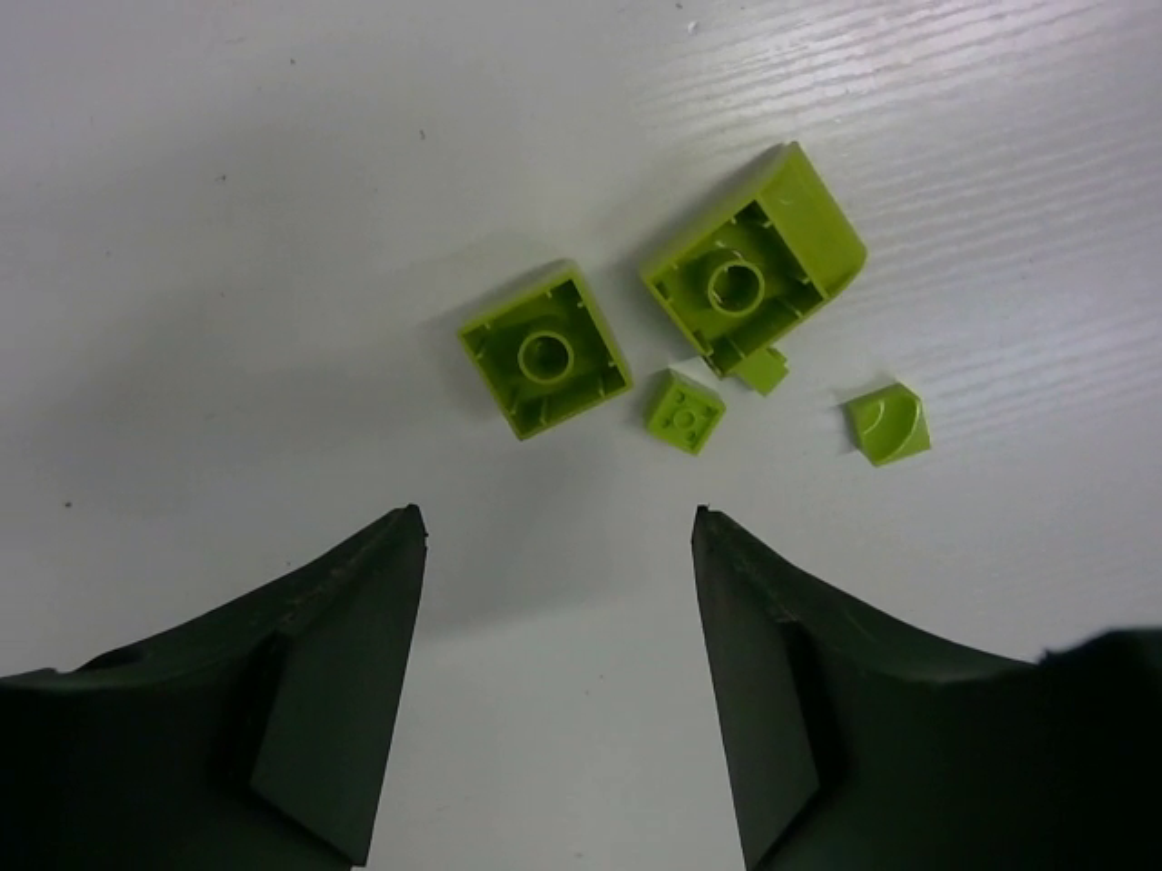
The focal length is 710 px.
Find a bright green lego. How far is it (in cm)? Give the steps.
Location: (547, 354)
Edge pixels: (516, 299), (580, 411)
Size in pixels = √((580 - 516)² + (411 - 299)²) = 129 px
Real size ≈ 3.1 cm
Depth = focal length × real size / size in pixels = 710 × 3.1 / 129 = 17.1 cm
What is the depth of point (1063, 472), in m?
0.207
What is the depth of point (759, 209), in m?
0.157
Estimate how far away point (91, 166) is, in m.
0.171
